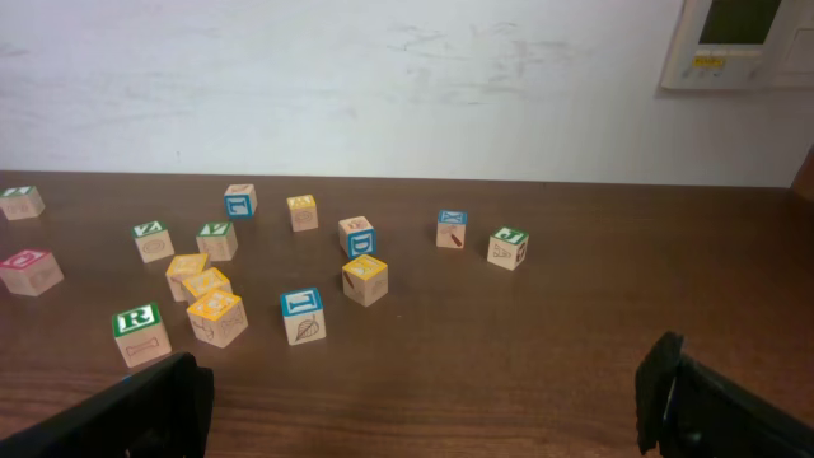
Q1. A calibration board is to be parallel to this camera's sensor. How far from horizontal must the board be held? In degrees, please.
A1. 60

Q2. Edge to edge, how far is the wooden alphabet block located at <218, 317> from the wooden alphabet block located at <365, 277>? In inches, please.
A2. 3

